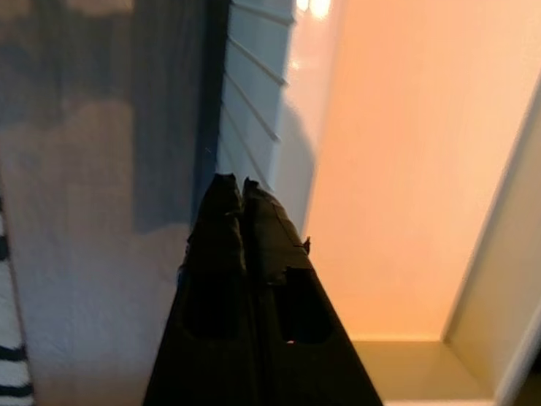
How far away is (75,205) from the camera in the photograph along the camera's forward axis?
23.87 inches

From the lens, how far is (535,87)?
1.065 ft

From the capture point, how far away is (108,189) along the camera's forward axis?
60.9 cm

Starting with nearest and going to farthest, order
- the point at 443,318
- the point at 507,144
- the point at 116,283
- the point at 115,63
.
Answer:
the point at 507,144, the point at 443,318, the point at 115,63, the point at 116,283

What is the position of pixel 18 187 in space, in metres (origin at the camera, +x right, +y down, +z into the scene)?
(-0.329, -0.021, 0.575)

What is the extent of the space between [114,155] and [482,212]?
0.42 metres

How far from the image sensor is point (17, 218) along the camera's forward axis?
0.59m

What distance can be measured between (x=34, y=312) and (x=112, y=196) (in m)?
0.23

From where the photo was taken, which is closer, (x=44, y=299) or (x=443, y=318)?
(x=443, y=318)

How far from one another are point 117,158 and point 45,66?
140 millimetres

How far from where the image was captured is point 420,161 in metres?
0.33

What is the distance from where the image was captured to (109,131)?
1.895 ft

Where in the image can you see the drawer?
(383,137)

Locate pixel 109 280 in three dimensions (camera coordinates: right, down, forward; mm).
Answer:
(-239, 115, 667)

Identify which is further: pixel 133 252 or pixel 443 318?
pixel 133 252

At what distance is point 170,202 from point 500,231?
407mm

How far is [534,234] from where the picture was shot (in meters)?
0.34

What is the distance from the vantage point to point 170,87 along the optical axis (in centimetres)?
57.3
